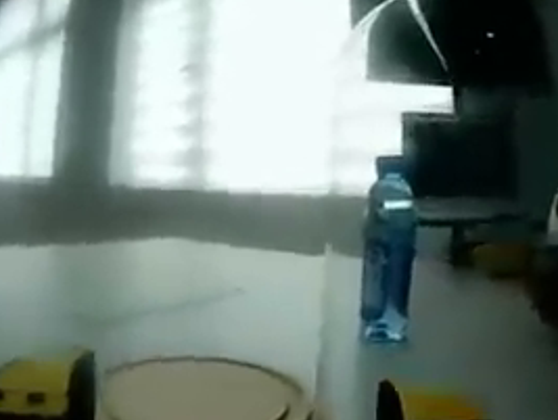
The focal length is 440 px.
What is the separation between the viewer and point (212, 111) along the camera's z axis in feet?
6.45

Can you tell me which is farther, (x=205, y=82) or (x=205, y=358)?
(x=205, y=82)

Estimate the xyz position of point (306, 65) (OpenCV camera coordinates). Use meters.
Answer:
(0.115, -0.573, 1.705)

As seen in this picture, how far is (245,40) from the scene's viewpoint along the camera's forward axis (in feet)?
6.12

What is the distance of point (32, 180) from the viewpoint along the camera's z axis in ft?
9.22

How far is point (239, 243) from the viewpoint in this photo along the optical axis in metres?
1.88

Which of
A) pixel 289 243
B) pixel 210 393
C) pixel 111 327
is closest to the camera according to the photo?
pixel 210 393

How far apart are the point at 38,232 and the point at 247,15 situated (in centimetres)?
205.5

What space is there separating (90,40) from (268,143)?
156.7 cm

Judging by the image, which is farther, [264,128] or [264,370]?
[264,128]

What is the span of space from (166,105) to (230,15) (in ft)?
1.83

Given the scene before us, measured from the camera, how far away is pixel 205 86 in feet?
6.53

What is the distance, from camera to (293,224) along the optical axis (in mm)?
1739

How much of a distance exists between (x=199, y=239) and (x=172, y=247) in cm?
76.0

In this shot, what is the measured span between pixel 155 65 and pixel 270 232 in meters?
1.11

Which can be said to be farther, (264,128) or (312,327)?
(264,128)

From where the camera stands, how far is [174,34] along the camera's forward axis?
2101 millimetres

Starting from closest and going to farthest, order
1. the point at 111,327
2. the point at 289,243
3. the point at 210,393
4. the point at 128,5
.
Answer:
the point at 210,393
the point at 111,327
the point at 289,243
the point at 128,5

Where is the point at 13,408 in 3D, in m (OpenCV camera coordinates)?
(-0.057, 0.045, 0.078)

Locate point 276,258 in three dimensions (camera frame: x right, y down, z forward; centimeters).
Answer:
(-0.5, 12.2, 112.1)

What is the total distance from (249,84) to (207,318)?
1.45 m

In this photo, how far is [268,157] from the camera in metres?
1.80

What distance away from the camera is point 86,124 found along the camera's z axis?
248.3cm
